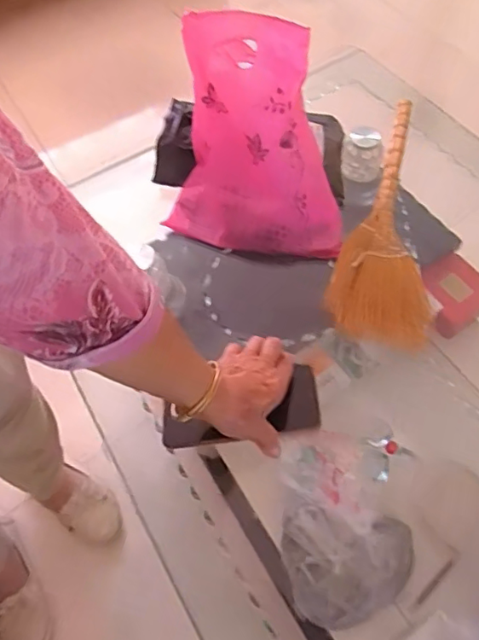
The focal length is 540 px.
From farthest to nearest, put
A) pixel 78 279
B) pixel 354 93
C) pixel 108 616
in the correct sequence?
pixel 108 616, pixel 354 93, pixel 78 279

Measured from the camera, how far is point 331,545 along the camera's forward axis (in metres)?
0.663

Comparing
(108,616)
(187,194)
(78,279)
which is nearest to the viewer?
(78,279)

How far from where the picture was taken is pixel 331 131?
2.439 ft

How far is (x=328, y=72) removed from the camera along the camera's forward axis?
836 mm

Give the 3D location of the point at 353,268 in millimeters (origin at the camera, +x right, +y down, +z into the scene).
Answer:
(138, -63, 647)

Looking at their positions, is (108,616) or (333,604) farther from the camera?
(108,616)

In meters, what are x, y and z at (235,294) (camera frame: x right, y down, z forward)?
(-0.006, -0.051, 1.050)

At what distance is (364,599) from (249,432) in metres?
0.300

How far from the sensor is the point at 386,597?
2.186ft

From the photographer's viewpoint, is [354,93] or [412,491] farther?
[354,93]

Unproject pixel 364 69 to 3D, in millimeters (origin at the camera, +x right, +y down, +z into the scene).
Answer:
(200, -401, 819)

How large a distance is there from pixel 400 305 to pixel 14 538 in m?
0.758

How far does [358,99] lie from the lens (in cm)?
83.0

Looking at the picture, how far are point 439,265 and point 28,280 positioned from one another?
676 mm

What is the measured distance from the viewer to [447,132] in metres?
0.784

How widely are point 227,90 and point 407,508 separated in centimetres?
56.0

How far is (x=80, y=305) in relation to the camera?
321 mm

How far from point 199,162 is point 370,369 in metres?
0.385

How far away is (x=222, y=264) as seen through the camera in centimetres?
104.4

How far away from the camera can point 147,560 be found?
989 millimetres

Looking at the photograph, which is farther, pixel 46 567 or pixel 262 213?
pixel 46 567

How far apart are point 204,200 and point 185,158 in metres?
0.076
